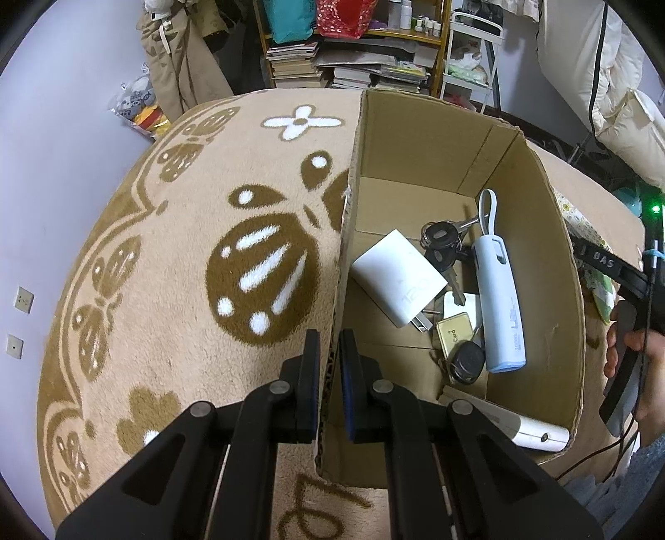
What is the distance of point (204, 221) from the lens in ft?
0.818

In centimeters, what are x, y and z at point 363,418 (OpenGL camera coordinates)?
(1.0, -4.4, -6.7)

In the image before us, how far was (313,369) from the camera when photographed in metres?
0.086

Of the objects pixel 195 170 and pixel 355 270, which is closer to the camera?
pixel 355 270

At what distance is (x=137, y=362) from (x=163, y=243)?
13.3cm

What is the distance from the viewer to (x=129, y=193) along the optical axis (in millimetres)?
308

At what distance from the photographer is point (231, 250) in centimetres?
23.0

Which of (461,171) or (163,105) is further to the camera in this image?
(163,105)

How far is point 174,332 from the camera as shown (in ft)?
0.666

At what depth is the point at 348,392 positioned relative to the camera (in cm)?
7.8

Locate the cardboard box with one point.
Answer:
(553, 233)

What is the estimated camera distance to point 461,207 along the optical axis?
242mm

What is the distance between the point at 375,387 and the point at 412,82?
1092 millimetres

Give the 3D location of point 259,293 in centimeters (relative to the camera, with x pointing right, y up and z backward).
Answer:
(-5.9, -1.9, -21.2)

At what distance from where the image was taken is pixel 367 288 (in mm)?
192

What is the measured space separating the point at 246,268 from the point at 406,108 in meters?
0.194

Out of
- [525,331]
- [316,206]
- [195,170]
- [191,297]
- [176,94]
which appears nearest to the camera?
[525,331]

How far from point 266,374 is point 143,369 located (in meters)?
0.134
